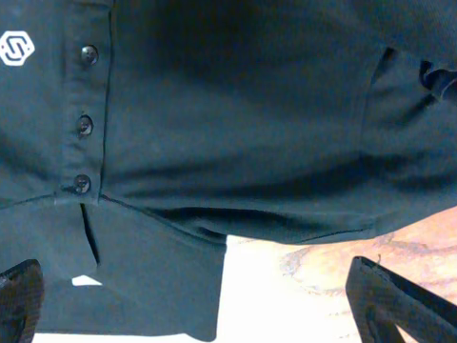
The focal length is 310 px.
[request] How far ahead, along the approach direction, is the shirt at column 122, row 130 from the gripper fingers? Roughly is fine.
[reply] I'd say 5 in.
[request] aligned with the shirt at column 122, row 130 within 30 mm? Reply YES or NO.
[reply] NO.
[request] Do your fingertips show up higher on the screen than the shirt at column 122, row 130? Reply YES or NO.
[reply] NO.
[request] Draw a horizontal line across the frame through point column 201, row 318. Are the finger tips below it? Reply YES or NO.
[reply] NO.
